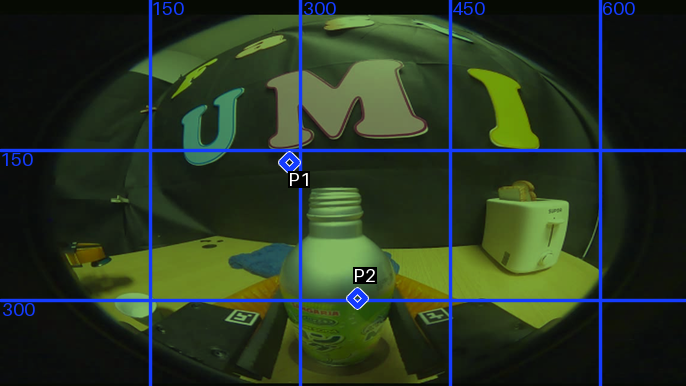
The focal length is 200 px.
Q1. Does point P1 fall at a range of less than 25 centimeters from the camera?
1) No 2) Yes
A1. 1

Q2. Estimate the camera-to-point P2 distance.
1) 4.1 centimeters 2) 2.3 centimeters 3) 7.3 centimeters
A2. 3

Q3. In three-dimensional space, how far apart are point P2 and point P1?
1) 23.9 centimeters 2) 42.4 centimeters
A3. 2

